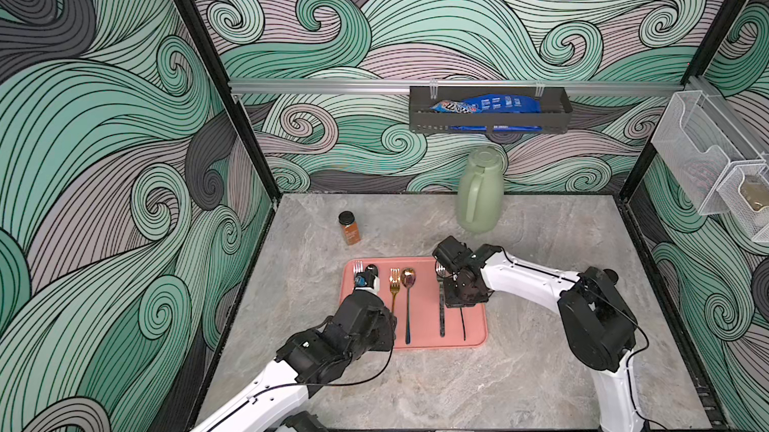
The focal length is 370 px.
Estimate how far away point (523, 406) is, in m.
0.816
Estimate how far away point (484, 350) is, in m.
0.901
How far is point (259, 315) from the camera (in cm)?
95.4
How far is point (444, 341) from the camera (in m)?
0.909
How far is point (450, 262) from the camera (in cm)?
76.7
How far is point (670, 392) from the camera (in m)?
0.836
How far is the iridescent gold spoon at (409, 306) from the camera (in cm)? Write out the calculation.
True size ≈ 20.0 cm
Edge pixels: (409, 268), (409, 345)
Size in the image = 345 - 268 = 77 px
Distance from the camera = focal length × true size / size in the image = 370 × 20.0 / 77 = 96.1 cm
